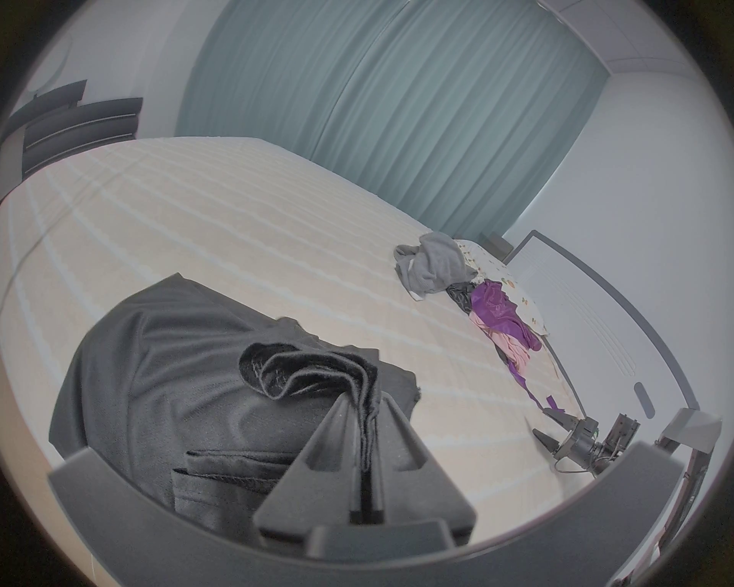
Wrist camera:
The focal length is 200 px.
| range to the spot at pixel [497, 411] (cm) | 28.6 |
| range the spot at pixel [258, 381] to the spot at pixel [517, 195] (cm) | 191.3 |
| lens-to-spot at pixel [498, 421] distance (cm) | 27.0 |
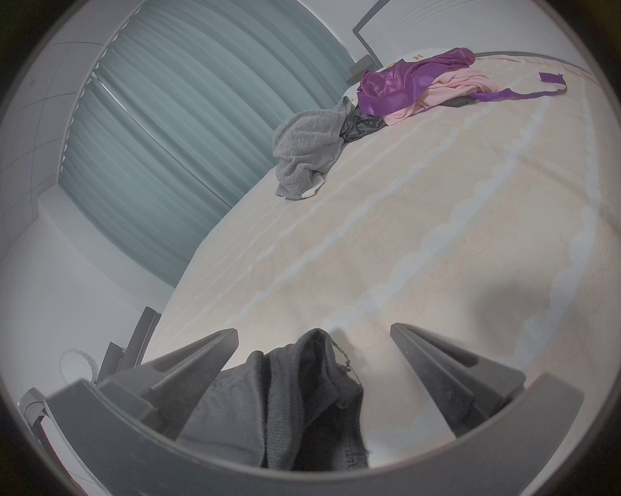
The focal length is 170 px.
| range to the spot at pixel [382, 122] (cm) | 26.5 |
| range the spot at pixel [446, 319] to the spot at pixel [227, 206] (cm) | 170.5 |
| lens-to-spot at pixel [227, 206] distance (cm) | 147.5 |
